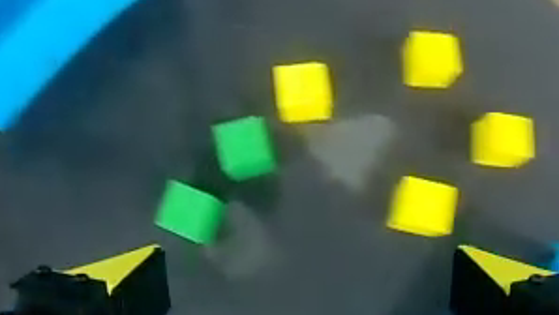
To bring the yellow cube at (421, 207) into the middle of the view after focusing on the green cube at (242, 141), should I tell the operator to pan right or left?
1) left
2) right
2) right
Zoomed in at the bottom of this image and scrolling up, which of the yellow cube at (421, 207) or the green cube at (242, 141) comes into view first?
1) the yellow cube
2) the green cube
1) the yellow cube
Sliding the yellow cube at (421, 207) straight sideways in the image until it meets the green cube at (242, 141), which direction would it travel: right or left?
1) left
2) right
1) left
